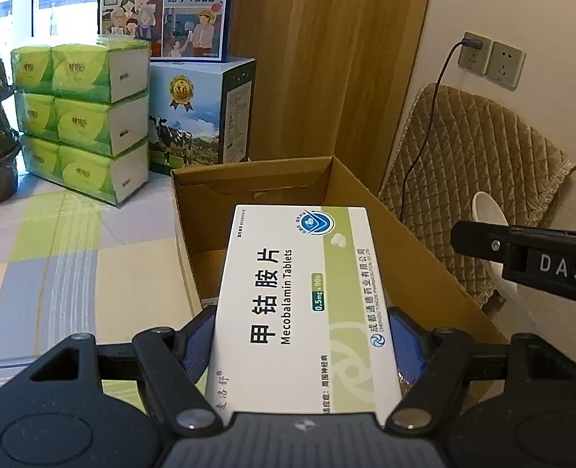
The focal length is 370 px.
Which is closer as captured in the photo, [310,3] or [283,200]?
[283,200]

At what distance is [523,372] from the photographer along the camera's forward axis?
0.219 feet

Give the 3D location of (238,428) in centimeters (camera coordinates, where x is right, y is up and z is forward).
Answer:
(-0.9, -3.5, 5.9)

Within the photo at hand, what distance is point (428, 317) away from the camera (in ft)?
1.12

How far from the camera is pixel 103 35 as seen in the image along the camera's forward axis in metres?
0.47

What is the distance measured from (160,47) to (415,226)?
0.68 metres

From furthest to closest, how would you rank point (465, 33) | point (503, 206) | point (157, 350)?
point (465, 33) → point (503, 206) → point (157, 350)

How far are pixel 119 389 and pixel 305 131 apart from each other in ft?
2.25

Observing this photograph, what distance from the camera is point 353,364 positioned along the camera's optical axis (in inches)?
4.94

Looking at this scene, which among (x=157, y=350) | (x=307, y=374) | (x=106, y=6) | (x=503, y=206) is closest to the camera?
(x=157, y=350)

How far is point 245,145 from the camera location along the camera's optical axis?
2.203 ft

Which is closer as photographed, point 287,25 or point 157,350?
point 157,350

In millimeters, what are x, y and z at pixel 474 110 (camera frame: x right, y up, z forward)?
(390, 259, 676)

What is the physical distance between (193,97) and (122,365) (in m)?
0.52

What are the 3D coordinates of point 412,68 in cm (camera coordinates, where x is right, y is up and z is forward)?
(32.0, 43.0, 85.4)

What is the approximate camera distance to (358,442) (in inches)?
2.18

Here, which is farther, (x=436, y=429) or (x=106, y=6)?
(x=106, y=6)

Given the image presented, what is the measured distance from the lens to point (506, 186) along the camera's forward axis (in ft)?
2.05

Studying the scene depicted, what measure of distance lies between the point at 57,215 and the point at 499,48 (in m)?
0.90

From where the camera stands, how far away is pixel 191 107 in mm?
541

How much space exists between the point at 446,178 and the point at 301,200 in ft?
1.42

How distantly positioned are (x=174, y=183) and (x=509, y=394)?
37.2 cm

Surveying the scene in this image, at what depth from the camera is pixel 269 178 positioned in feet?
1.47
